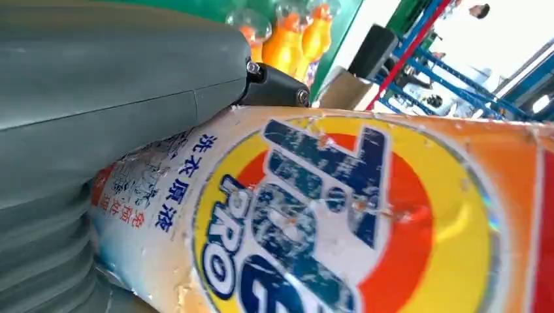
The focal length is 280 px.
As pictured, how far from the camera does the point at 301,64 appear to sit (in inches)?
21.74

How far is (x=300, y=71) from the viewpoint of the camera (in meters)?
0.56
